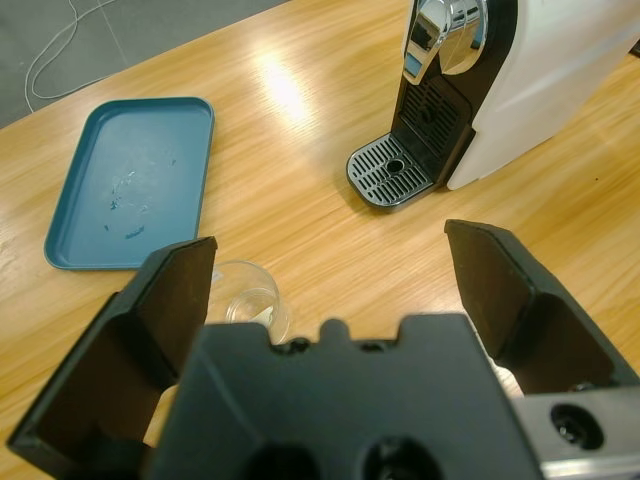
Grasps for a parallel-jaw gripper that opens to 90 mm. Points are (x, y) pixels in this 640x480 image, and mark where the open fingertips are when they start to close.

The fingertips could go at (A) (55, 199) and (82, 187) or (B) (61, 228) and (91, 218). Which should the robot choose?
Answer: A

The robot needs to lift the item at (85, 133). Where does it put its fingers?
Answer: [[192, 177], [216, 177]]

